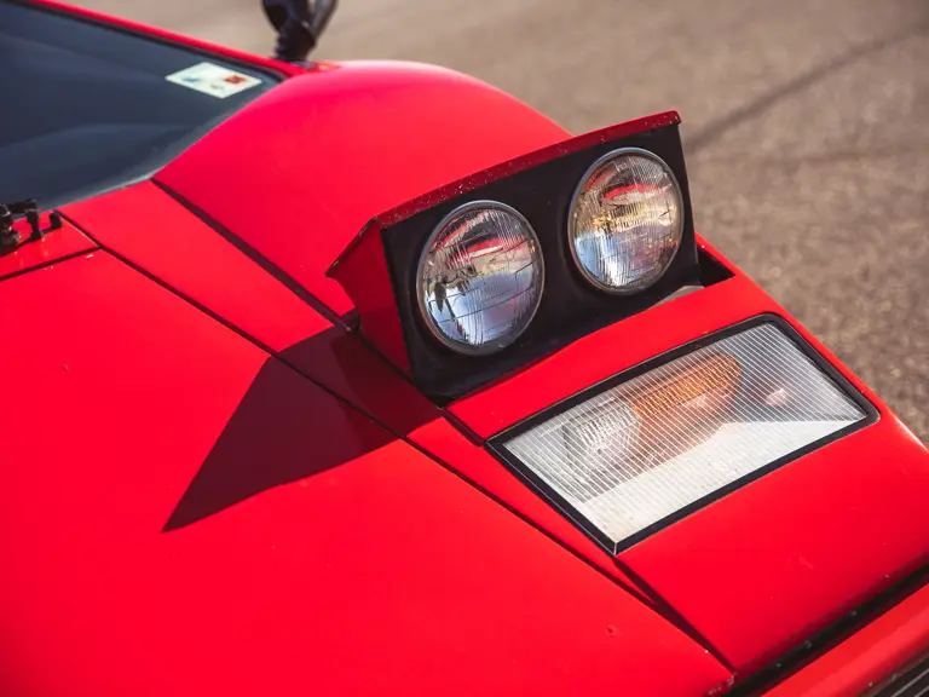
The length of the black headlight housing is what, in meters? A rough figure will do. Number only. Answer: 0.3
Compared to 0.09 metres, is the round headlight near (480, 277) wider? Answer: Yep.
